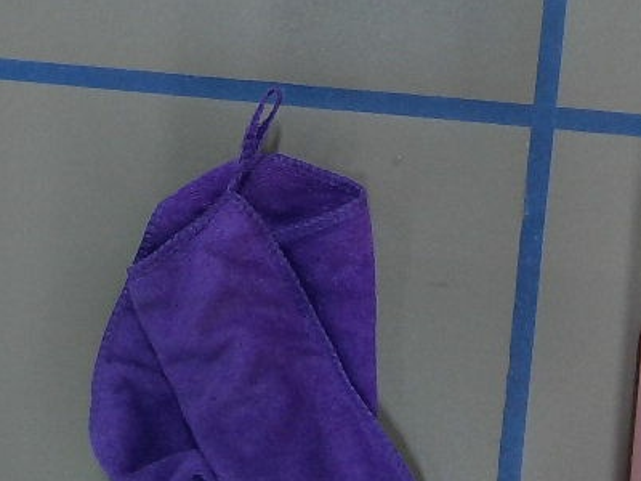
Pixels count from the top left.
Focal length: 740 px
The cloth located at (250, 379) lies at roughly 32 centimeters from the camera.
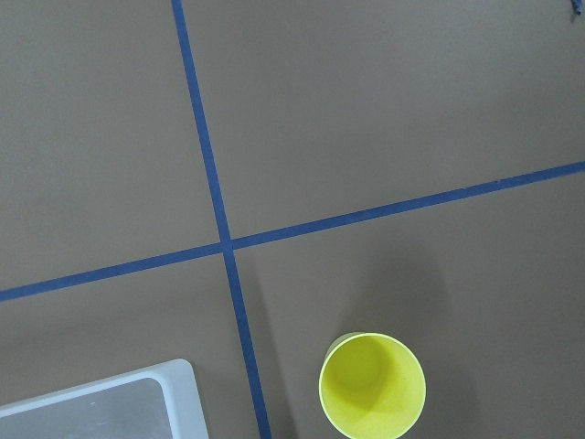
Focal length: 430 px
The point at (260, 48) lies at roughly 42 centimeters from the camera.
